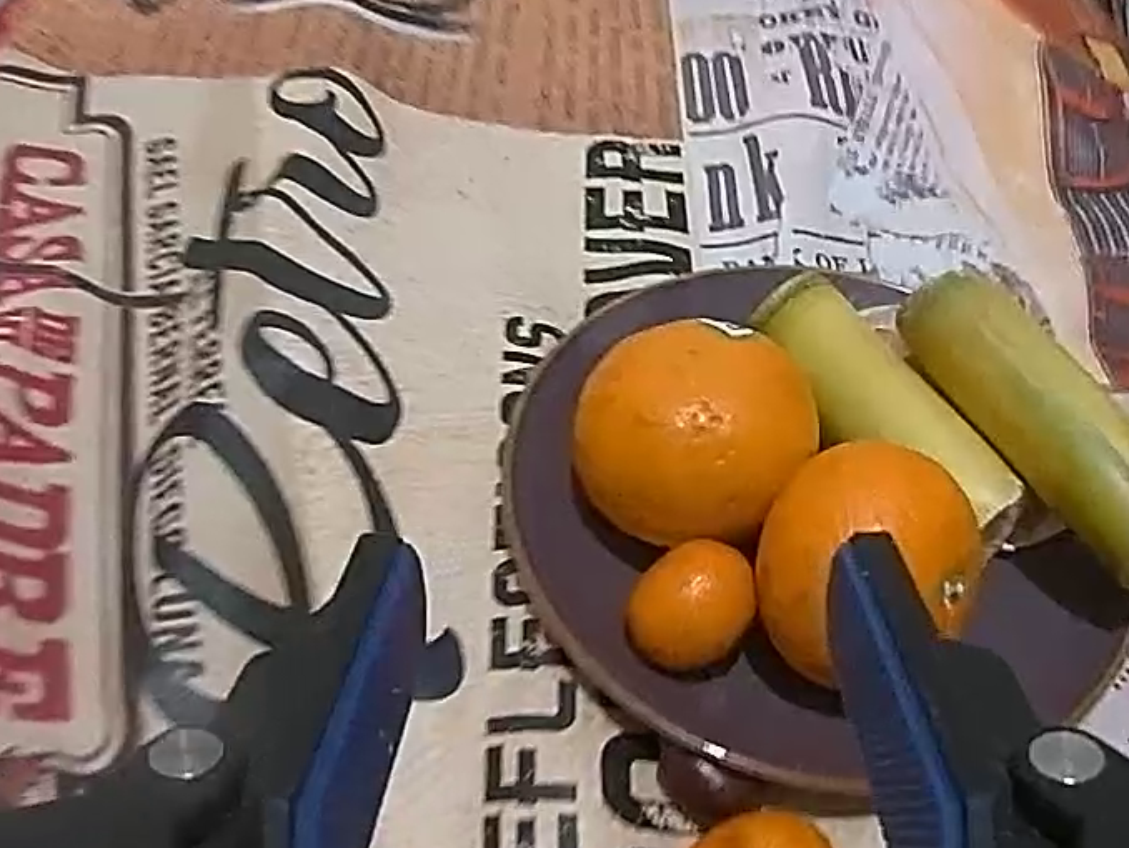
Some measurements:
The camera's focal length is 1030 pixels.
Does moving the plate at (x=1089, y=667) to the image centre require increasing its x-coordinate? no
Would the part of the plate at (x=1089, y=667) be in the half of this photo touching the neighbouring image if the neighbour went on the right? yes
